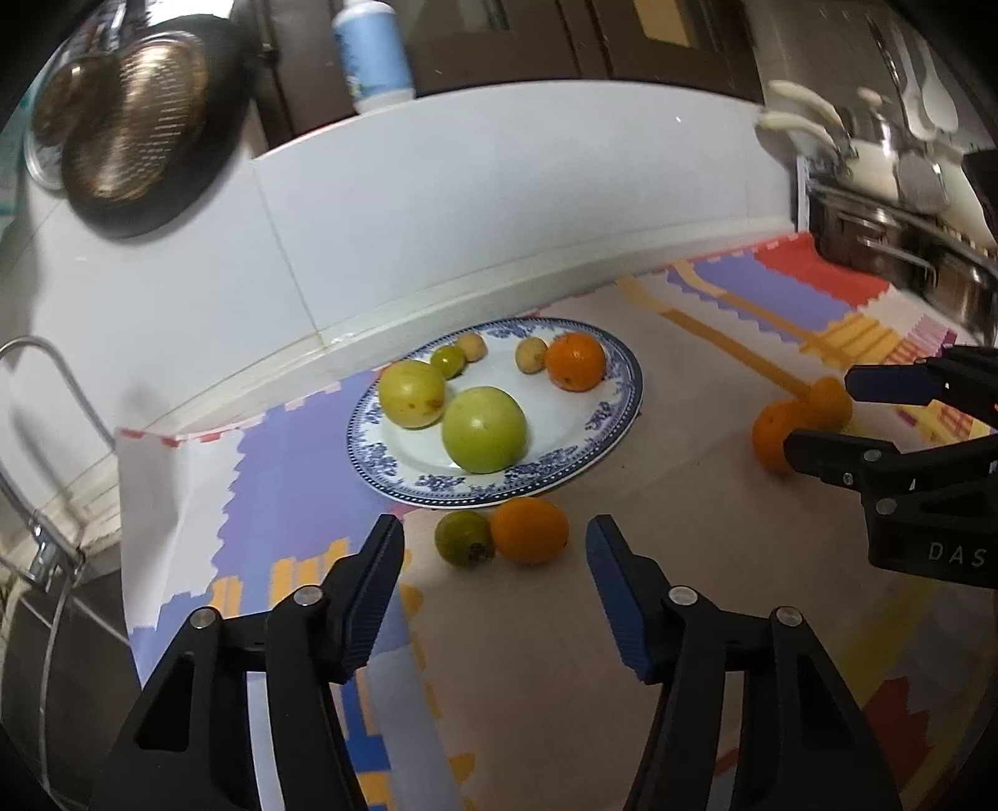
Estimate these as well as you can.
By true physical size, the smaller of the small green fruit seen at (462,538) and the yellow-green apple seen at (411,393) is the small green fruit.
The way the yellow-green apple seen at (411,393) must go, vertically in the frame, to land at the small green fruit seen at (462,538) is down.
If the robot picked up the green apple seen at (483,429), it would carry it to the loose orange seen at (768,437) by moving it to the right in the frame.
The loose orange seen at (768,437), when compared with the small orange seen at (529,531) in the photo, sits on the right.
